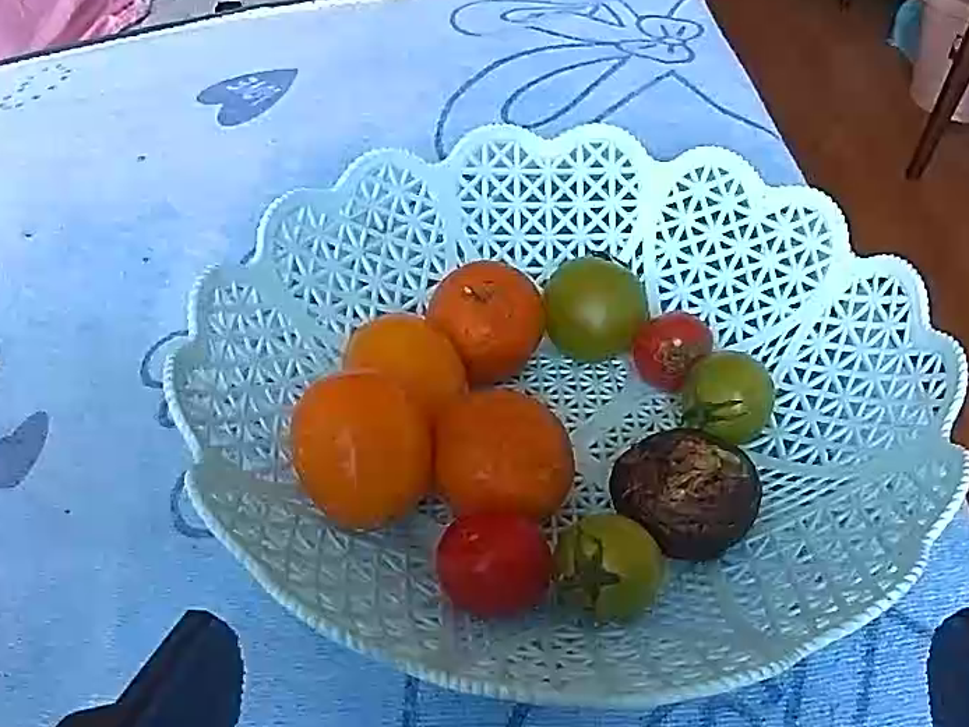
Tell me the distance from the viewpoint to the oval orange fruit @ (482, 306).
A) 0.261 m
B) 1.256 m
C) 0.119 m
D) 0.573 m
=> A
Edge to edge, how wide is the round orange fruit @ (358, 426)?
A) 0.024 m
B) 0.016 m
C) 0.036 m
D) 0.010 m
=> C
